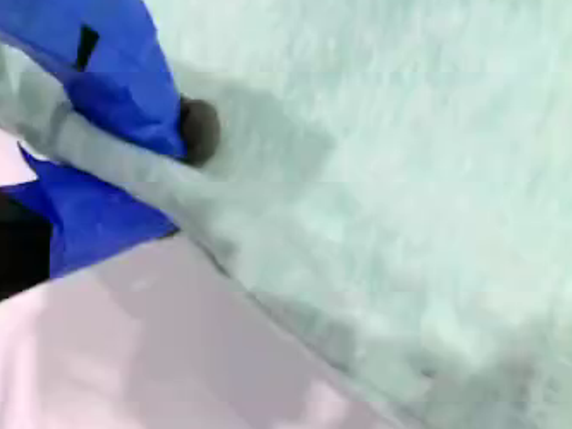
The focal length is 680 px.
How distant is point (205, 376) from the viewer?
5.47 inches

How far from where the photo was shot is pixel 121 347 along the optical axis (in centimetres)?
15.1

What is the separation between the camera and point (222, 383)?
0.136 m

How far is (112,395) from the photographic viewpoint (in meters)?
0.151

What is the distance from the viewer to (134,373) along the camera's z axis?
0.486ft

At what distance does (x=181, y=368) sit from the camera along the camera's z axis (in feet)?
0.466

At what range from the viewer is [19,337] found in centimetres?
16.8
